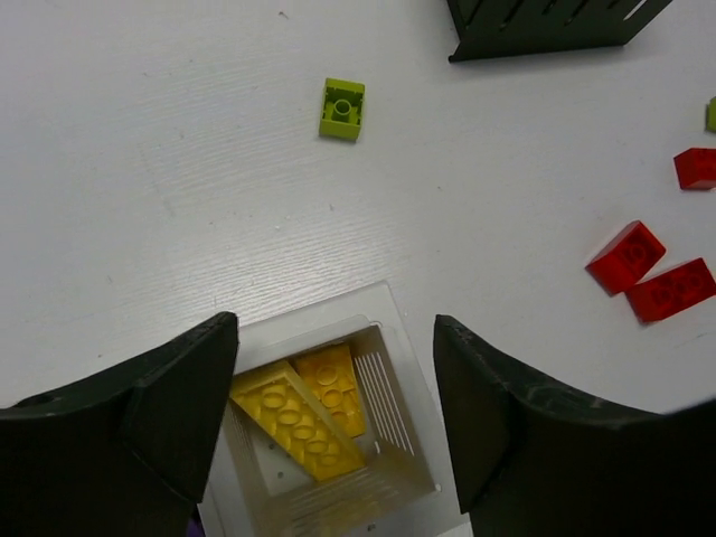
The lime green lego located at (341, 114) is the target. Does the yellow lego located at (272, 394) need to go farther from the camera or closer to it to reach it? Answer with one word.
Farther
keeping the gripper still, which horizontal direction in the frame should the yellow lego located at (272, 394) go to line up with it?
Right
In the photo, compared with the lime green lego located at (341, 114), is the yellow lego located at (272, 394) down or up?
Down
